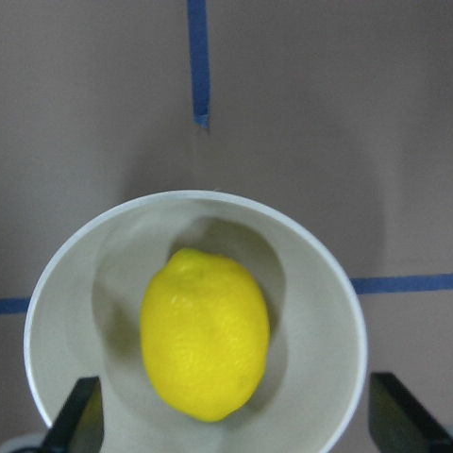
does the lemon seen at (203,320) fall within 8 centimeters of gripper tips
Yes
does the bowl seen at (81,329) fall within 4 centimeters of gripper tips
No
